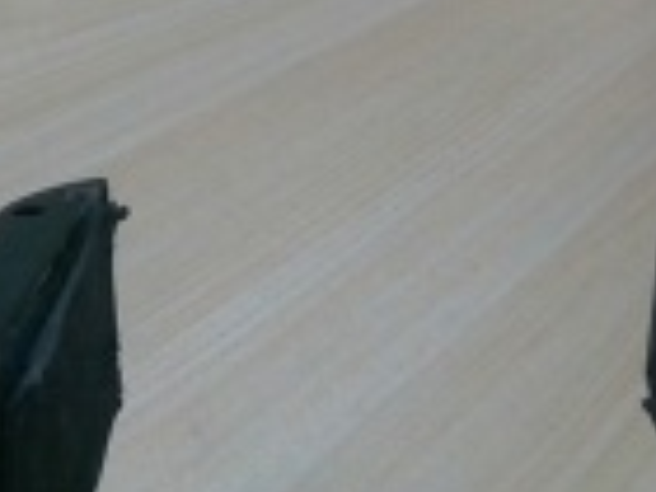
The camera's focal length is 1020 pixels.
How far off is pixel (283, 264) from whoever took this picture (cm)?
21.3
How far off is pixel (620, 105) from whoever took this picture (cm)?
27.8
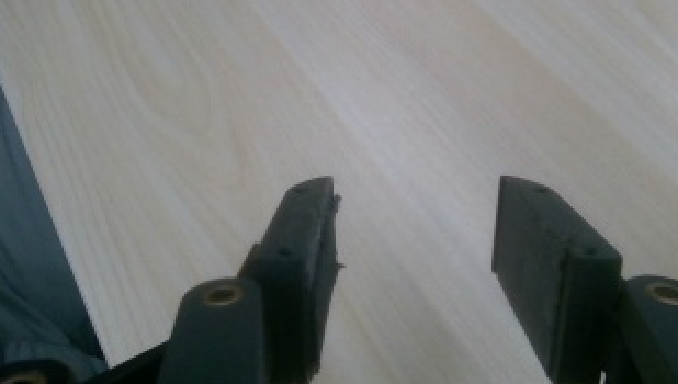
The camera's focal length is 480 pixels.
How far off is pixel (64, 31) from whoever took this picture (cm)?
22.6
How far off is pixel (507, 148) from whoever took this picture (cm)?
17.0
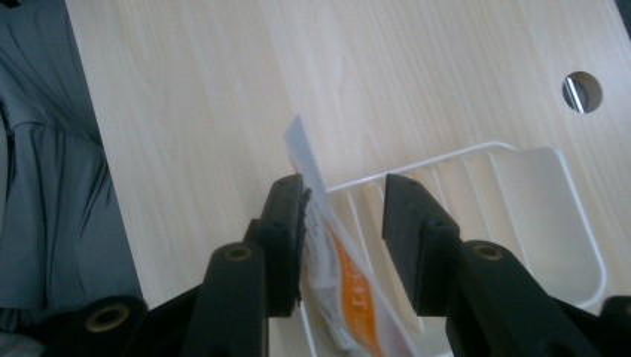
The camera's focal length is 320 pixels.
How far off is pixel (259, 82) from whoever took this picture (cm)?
33.5
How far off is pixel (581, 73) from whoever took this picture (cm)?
36.6
